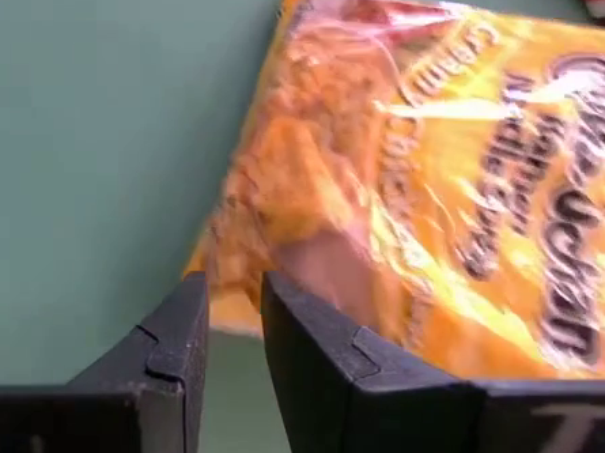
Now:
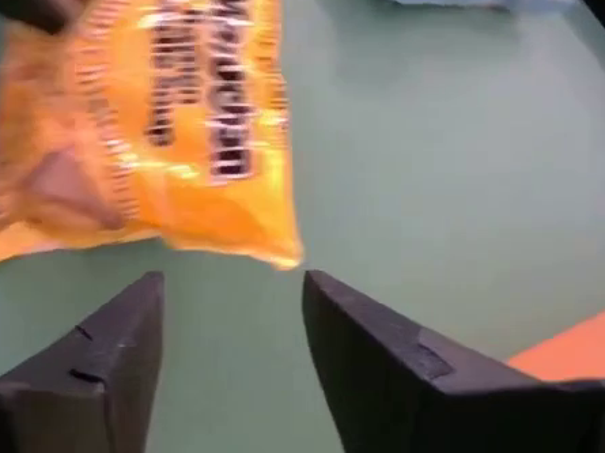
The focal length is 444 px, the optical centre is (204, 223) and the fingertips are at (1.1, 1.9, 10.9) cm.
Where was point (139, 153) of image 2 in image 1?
[442, 274]
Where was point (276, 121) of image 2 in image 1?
out of view
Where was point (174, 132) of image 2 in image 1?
[496, 266]
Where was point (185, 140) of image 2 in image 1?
[508, 282]
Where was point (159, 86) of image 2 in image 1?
[488, 198]
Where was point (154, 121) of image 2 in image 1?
[469, 240]
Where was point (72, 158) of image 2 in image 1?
[353, 247]
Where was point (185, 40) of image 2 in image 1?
[534, 151]
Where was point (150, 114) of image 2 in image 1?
[464, 228]
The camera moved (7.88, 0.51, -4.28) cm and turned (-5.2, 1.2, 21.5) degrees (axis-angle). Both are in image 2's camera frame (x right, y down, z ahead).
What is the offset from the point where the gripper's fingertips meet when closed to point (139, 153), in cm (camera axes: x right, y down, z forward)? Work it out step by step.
Match in image 1: (442, 274)
Lens distortion: small
Corrected for the turn = (442, 274) rotated by (5.2, -1.2, -21.5) degrees = (426, 146)
Parallax in x = 426 − 139 = 287 px
Pixels from centre = 426 − 204 = 222 px
Depth = (focal length × move right − pixels from centre × move ahead) ÷ parallax = (444 × 7.88 − 222 × (-4.28)) ÷ 287 = (3498.72 − (-950.16)) ÷ 287 = 4448.88 ÷ 287 = 15.5 cm
Right of the camera = (x − centre x) × depth ÷ focal length = (139 − 204) × 15.5 ÷ 444 = -2.3 cm
Down from the camera = (y − centre y) × depth ÷ focal length = (153 − 223) × 15.5 ÷ 444 = -2.4 cm
Offset = (right, down, depth) − fingertips = (-2.3, -2.4, 15.5) − (1.1, 1.9, 10.9) = (-3.4, -4.3, 4.6) cm
Between the fingers? no
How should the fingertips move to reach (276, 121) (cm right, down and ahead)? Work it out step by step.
Match in image 1: out of view, so can't triangulate
Depth by eye ≈ 15.8 cm
Right of the camera = (x − centre x) × depth ÷ focal length = (276 − 204) × 15.8 ÷ 444 = 2.6 cm
Down from the camera = (y − centre y) × depth ÷ focal length = (121 − 223) × 15.8 ÷ 444 = -3.6 cm
Offset = (right, down, depth) − fingertips = (2.6, -3.6, 15.8) − (1.1, 1.9, 10.9) = (1.5, -5.5, 4.9) cm
Between the fingers? no
